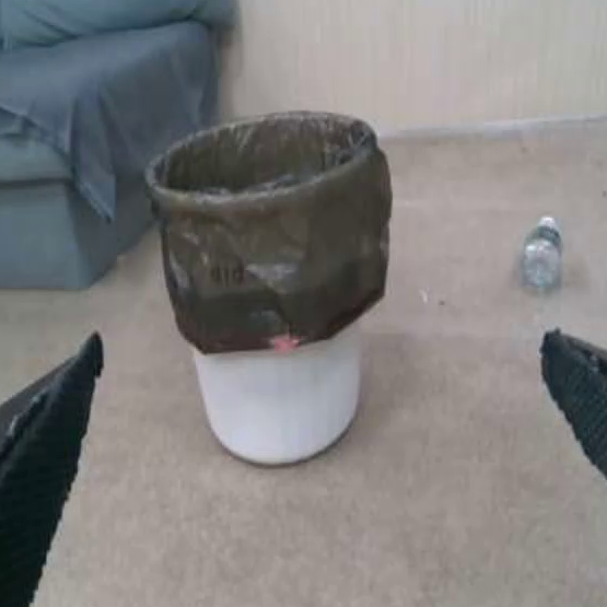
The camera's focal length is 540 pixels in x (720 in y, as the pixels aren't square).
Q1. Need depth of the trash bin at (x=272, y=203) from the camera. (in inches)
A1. It's roughly 17.0 in from the lens.

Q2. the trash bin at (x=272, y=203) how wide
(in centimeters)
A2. Close to 20.5 cm.

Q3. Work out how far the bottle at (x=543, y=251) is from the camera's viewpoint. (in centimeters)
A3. The bottle at (x=543, y=251) sits about 82.4 cm away.

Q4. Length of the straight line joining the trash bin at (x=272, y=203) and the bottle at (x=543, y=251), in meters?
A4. Best guess: 0.568 m.

